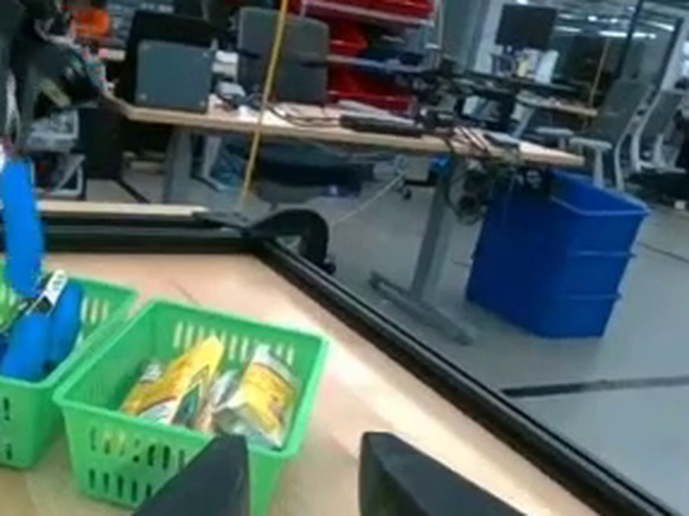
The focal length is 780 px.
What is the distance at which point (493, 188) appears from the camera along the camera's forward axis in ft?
11.599

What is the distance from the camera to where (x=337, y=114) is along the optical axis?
9.680ft

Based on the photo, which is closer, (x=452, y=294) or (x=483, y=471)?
(x=483, y=471)

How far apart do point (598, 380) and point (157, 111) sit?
1.900 m

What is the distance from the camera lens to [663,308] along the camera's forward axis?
4.162 meters

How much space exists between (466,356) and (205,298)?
2.455 metres

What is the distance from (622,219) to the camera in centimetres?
339.9

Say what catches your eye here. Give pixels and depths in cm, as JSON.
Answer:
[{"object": "blue handles", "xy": [20, 226], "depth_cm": 38.0}]

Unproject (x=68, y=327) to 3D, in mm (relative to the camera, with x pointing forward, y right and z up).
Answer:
(432, -160, -40)

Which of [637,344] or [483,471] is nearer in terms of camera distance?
[483,471]

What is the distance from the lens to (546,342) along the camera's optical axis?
3357mm

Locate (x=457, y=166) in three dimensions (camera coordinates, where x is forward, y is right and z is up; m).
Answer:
(3.222, 0.430, 0.352)

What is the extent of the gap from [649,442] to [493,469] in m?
2.366

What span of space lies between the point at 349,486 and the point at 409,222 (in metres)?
4.308

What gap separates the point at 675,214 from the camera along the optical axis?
570.9 centimetres

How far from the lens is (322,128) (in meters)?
2.608

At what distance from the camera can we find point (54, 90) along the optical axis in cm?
46.6

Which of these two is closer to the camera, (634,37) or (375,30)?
(375,30)
